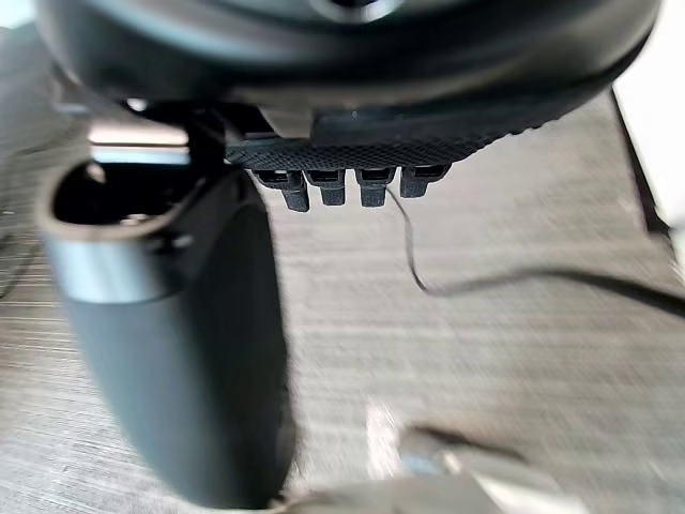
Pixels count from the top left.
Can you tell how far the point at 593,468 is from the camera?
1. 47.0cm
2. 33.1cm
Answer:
1. 47.0cm
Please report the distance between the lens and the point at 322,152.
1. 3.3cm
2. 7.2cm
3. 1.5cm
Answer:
2. 7.2cm
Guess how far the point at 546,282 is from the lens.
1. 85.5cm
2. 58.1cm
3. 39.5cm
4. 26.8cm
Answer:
2. 58.1cm
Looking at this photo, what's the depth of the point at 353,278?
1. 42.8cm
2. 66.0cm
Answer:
2. 66.0cm
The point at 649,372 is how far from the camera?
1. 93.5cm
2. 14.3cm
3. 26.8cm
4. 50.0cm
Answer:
4. 50.0cm
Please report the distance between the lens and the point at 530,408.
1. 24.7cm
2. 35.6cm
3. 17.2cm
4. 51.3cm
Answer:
4. 51.3cm
